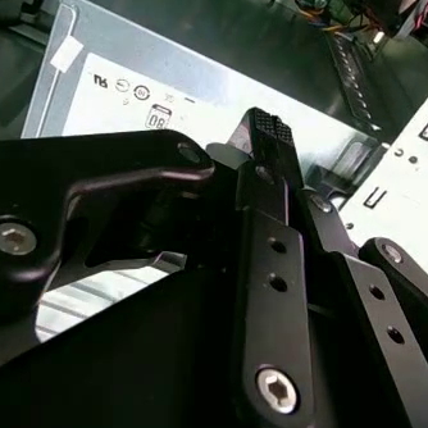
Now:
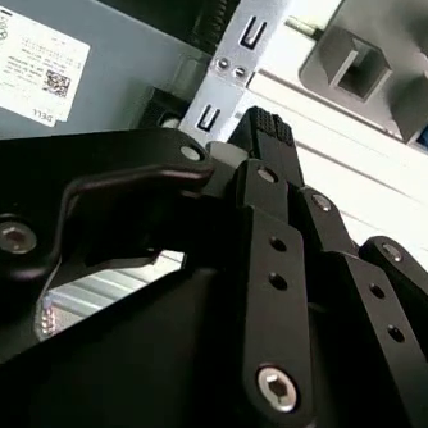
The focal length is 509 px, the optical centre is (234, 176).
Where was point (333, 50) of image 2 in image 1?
out of view
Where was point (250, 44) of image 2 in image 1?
[427, 137]
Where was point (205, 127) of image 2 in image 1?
[370, 205]
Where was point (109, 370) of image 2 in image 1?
on the gripper
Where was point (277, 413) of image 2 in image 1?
on the gripper
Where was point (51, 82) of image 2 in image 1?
hidden
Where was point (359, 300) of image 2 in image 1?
on the gripper
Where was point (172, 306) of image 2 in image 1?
on the gripper
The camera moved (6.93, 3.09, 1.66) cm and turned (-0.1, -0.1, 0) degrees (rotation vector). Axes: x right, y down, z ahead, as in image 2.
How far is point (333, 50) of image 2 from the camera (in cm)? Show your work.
Same point in image 1: out of view, so can't triangulate
Depth by eye: about 33.8 cm
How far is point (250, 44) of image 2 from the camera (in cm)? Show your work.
Same point in image 1: (427, 137)
Lens distortion: small
Without the rotation = (427, 137) rotated by (0.1, 0.1, 0) degrees = (428, 136)
Shift in x = 428 - 250 = 178 px
Pixels from centre = 428 - 234 = 194 px
Depth = (focal length * move right - pixels from centre * move ahead) / shift = (509 * 6.93 - 194 * 1.66) / 178 = (3527.37 - 322.04) / 178 = 3205.33 / 178 = 18.0 cm
